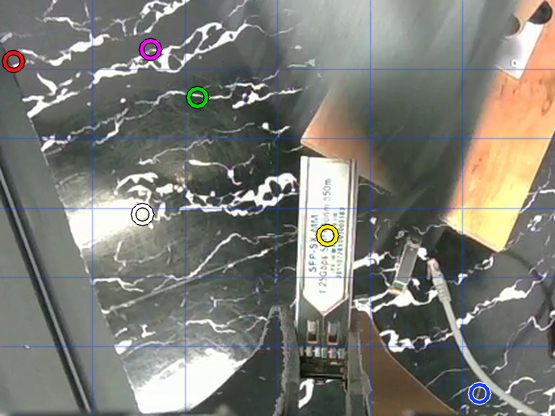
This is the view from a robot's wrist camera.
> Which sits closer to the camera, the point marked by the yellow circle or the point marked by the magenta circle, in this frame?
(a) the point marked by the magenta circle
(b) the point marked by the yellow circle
b
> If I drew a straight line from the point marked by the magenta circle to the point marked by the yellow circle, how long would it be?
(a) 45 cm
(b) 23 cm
a
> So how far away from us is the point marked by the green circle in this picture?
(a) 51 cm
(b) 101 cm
a
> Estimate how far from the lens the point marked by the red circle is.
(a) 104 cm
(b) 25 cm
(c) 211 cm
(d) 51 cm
d
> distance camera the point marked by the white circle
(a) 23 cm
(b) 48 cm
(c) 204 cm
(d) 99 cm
b
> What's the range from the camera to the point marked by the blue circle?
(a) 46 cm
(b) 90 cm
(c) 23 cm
a
